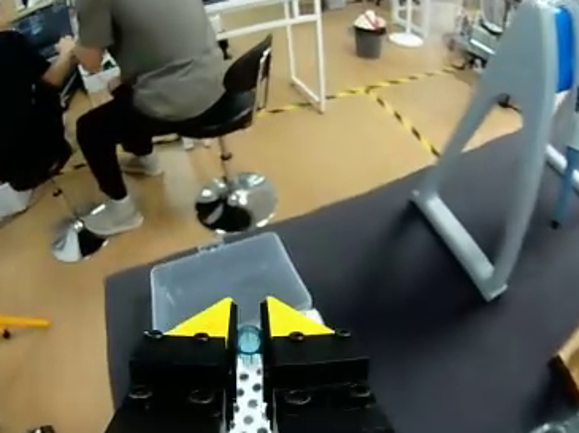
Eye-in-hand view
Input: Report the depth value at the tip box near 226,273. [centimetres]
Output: It's about 32.6 centimetres away.
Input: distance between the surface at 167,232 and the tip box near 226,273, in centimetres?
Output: roughly 117.5 centimetres
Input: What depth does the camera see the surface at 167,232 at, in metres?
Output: Its depth is about 1.404 metres.
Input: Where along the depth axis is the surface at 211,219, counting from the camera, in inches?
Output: Maybe 56.2 inches.
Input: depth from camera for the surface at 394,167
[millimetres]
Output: I'd say 1579 millimetres.
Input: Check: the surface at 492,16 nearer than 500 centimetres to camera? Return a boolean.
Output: True
